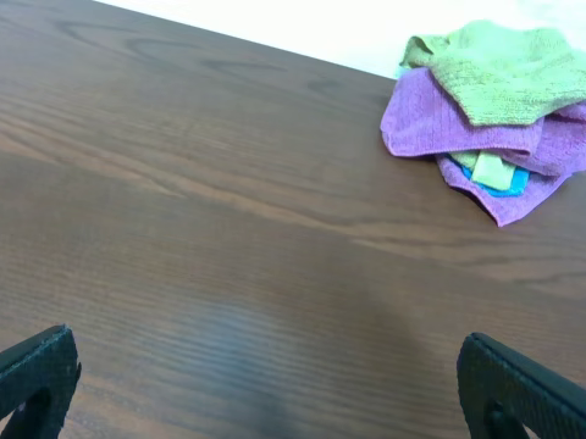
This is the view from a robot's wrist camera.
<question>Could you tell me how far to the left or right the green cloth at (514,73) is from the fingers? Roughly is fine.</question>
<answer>0.24m right.</answer>
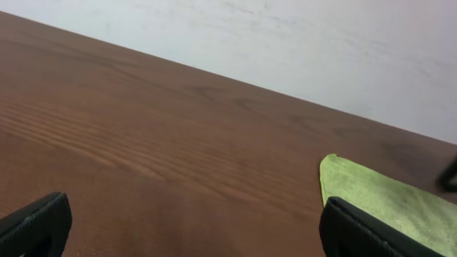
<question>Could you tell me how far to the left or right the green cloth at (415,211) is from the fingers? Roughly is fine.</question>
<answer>0.32m right.</answer>
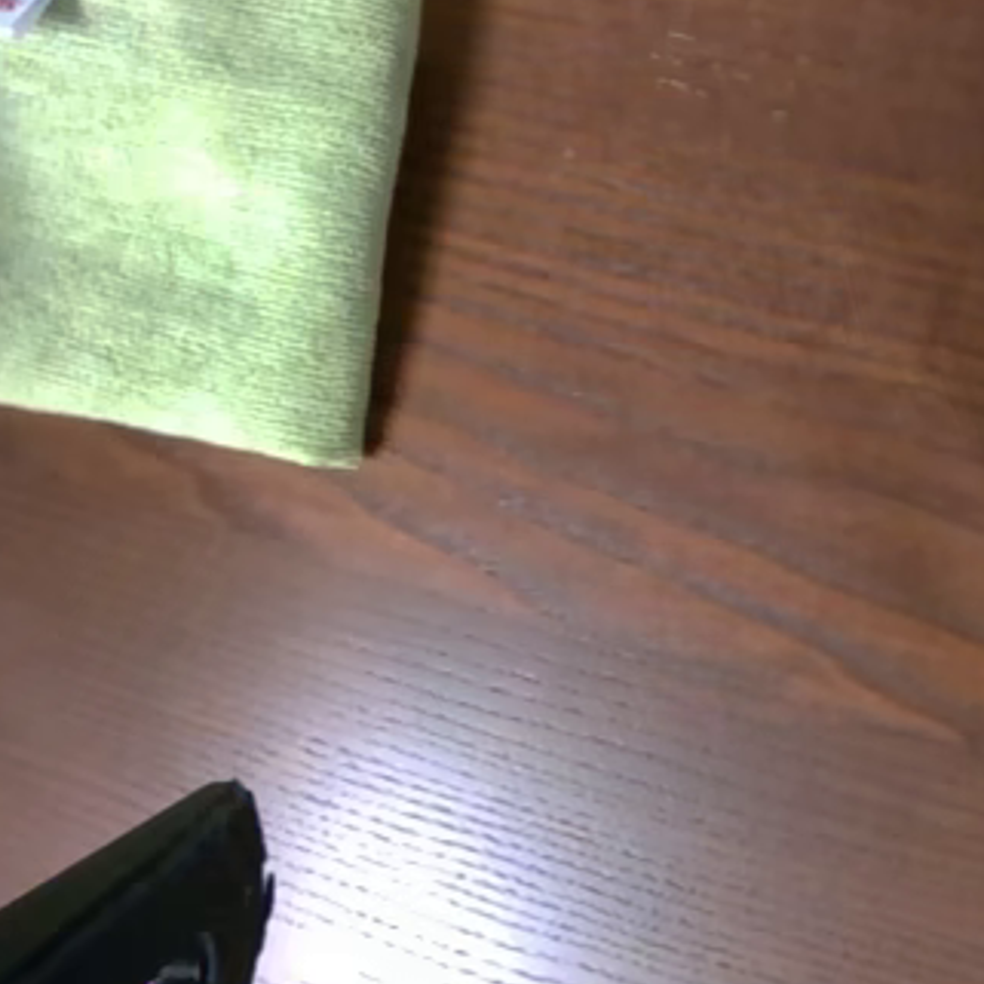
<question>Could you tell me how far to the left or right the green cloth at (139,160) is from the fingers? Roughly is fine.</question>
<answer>0.12m left.</answer>
